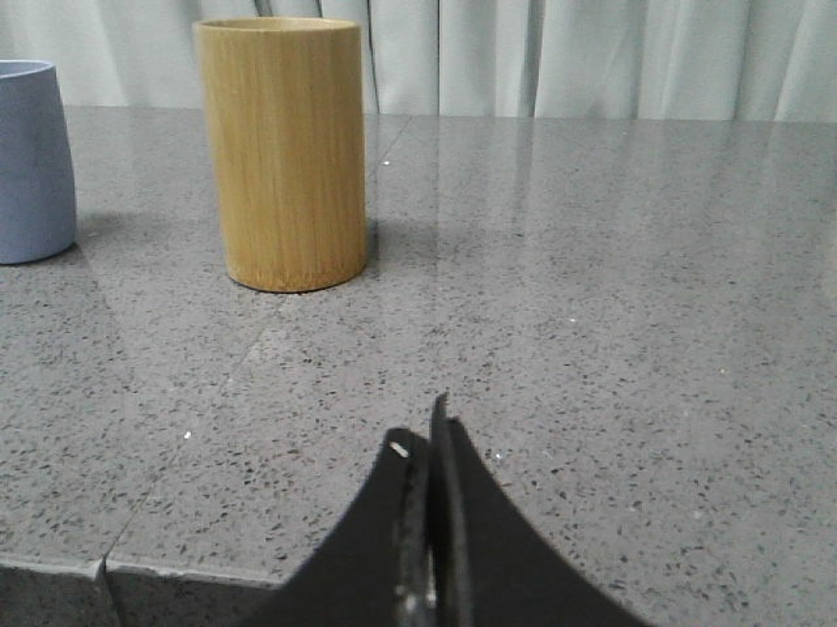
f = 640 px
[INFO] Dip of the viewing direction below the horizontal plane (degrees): 29
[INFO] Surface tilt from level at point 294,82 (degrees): 89
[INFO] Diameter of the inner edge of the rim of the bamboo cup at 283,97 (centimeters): 7.6
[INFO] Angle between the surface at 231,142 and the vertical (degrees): 0
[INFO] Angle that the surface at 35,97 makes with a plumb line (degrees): 5
